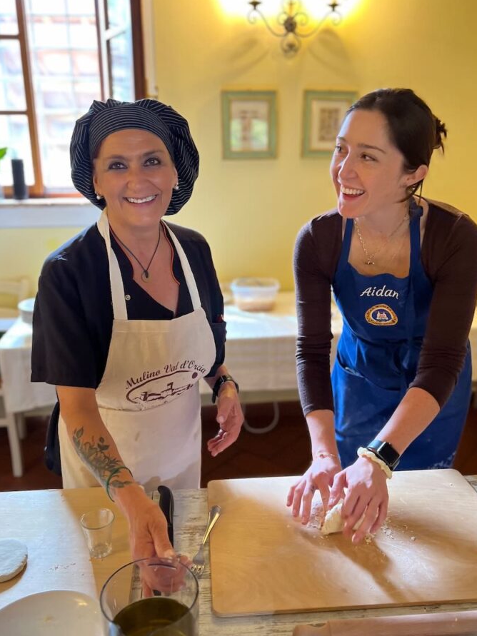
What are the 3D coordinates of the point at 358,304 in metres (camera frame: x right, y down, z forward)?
(0.29, -0.03, 1.29)

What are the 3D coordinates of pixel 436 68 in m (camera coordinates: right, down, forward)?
(1.04, -1.31, 2.80)

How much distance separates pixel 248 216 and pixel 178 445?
186 centimetres

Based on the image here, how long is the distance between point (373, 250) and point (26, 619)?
101 cm

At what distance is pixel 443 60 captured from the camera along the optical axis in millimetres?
2788

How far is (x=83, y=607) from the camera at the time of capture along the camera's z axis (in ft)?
2.42

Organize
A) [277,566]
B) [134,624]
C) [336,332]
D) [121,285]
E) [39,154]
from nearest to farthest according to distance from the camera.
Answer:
[134,624]
[277,566]
[121,285]
[336,332]
[39,154]

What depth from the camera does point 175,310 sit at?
46.4 inches

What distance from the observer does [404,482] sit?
109cm

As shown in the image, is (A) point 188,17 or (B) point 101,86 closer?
(A) point 188,17

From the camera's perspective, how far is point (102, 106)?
1063 millimetres

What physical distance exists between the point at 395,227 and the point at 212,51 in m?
1.83

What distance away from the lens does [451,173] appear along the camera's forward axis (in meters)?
2.99

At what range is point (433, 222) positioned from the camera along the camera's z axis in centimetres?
122

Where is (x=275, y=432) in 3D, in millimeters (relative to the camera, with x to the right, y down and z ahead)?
(206, 646, 2985)

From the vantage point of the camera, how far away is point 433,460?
4.45ft

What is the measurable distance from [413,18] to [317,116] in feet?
2.18

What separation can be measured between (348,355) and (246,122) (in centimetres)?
175

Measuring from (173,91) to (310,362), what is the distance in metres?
1.95

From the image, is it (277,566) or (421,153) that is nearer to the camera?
(277,566)

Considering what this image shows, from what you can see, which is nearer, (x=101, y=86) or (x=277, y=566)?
(x=277, y=566)

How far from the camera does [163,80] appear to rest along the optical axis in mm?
2648

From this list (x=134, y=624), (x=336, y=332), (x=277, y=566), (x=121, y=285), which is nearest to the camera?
(x=134, y=624)
